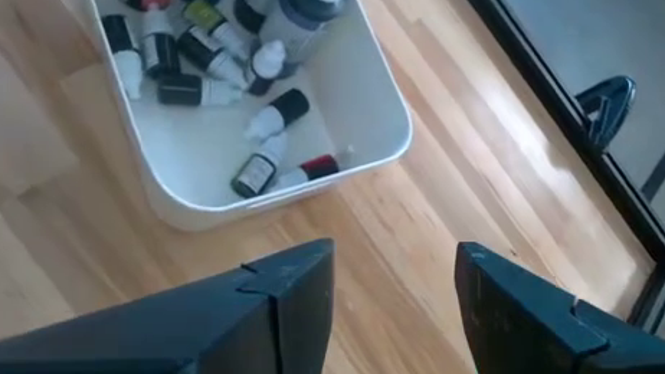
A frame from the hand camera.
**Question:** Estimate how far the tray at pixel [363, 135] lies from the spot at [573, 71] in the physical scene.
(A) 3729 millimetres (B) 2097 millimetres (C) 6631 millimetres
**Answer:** B

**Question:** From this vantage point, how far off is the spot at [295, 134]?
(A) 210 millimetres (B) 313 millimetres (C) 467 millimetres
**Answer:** B

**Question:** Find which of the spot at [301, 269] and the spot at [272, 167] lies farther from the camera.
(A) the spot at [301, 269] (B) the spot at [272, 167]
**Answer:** B

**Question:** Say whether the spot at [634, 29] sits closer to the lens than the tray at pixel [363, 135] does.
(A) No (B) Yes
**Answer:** A

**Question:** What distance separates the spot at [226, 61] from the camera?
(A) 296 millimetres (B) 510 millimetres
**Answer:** A

